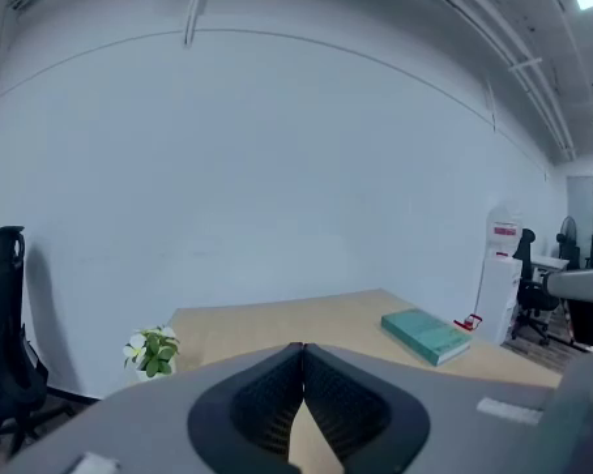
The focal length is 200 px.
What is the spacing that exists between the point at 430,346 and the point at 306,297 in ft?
1.958

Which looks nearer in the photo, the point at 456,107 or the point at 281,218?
the point at 281,218

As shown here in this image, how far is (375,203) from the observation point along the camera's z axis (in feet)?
3.249

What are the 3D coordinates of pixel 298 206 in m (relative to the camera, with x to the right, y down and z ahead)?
(0.009, -0.136, 0.885)

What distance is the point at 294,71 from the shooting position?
32.72 inches

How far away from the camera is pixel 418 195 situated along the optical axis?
1071mm

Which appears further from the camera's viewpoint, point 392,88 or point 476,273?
point 476,273

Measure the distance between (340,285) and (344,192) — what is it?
1.520 feet

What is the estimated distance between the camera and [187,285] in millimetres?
783

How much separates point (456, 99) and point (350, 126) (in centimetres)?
114.3

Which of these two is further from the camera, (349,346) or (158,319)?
(158,319)

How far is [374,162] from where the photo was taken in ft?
3.191

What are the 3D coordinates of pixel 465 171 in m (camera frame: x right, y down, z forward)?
(1.268, -0.521, 1.196)

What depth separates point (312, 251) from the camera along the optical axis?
3.006 feet

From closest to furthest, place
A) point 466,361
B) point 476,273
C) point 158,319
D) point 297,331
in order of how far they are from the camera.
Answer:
point 466,361, point 297,331, point 158,319, point 476,273

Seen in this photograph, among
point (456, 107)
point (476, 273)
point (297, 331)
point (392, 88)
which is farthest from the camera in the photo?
point (476, 273)

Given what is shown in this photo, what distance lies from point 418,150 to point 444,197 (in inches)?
14.64

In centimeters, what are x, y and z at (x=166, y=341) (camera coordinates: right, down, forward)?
(-27.1, 21.1, 33.3)

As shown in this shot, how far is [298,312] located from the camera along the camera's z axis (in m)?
0.726

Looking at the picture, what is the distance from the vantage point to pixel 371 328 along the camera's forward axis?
591mm

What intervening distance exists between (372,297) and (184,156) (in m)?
1.051

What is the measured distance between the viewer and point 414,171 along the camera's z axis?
1.051 metres

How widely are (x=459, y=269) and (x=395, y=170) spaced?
960 mm
